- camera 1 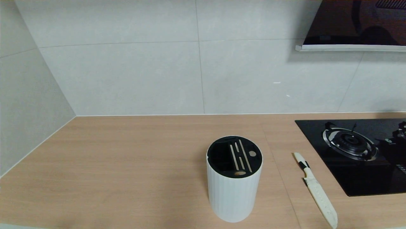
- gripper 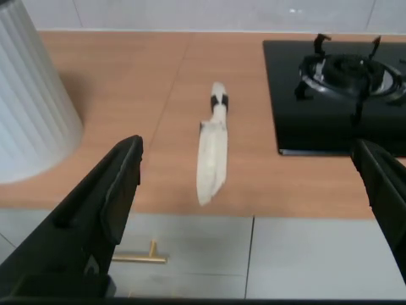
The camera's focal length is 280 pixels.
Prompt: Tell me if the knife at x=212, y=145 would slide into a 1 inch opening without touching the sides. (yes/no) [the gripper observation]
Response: No

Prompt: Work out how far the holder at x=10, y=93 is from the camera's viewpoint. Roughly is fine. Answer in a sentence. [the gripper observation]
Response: Its depth is about 12 inches.

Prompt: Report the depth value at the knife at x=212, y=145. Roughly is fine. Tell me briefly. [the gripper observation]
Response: Depth: 15 inches.

